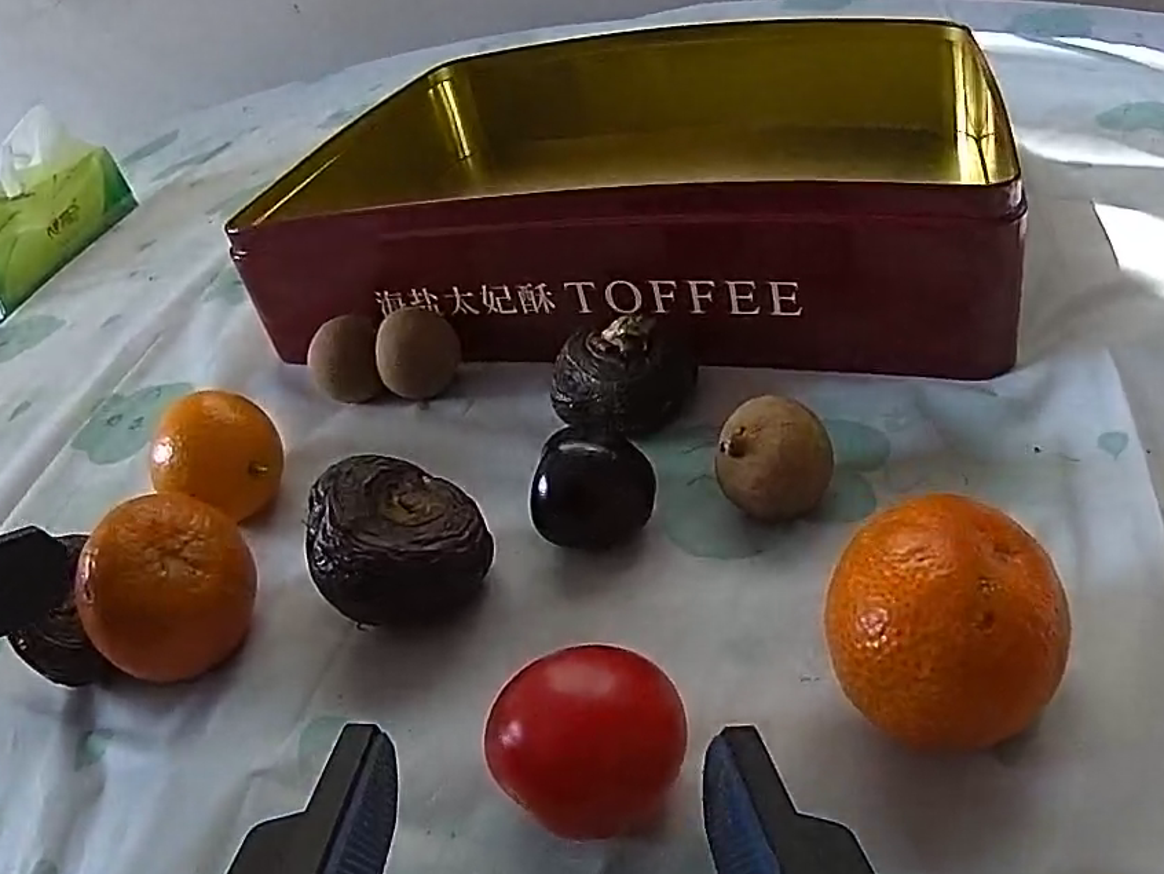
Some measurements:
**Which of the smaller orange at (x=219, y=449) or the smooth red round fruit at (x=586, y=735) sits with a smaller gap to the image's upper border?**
the smaller orange

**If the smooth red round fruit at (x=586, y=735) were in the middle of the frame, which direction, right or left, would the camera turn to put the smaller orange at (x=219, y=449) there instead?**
left

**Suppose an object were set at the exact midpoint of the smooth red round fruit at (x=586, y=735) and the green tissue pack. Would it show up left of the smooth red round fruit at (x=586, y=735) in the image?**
yes

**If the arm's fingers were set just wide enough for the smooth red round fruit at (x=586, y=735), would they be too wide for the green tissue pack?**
no

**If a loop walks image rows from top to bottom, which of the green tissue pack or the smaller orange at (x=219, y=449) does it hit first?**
the green tissue pack

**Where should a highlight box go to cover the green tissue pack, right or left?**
left

